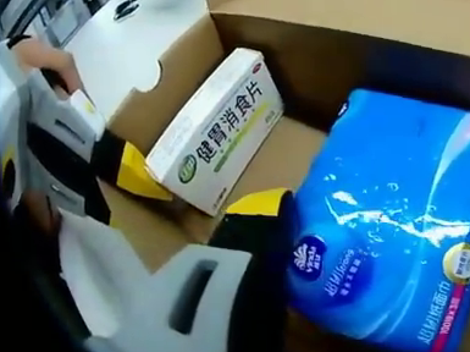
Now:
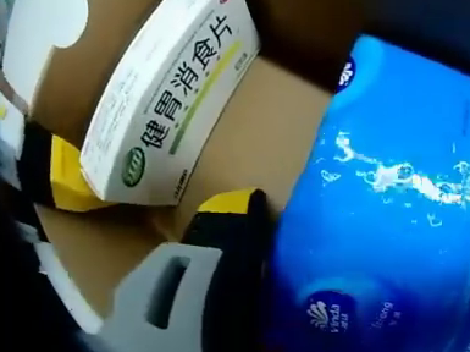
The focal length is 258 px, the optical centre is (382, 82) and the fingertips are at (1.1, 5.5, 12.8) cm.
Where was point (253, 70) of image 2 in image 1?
[279, 125]
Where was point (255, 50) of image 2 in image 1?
[280, 110]
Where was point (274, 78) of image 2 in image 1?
[294, 131]
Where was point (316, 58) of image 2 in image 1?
[323, 111]
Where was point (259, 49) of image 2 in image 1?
[283, 110]
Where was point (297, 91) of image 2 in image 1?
[311, 137]
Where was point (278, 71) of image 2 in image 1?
[298, 125]
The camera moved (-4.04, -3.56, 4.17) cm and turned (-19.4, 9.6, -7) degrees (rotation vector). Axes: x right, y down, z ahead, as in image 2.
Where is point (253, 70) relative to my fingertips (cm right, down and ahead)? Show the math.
Match in image 1: (279, 125)
Lens distortion: too large to triangulate
Estimated depth ≈ 14.4 cm
Right of the camera ≈ -7.9 cm
Down from the camera ≈ -0.7 cm
From the fingertips = (right, down, depth) − fingertips = (-7.9, -0.7, 14.4) − (1.1, 5.5, 12.8) = (-9.0, -6.2, 1.6) cm
Between the fingers? no
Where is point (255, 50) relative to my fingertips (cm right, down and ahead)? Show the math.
Match in image 1: (280, 110)
Lens distortion: too large to triangulate
Estimated depth ≈ 14.3 cm
Right of the camera ≈ -7.7 cm
Down from the camera ≈ -1.9 cm
From the fingertips = (right, down, depth) − fingertips = (-7.7, -1.9, 14.3) − (1.1, 5.5, 12.8) = (-8.8, -7.4, 1.5) cm
Between the fingers? no
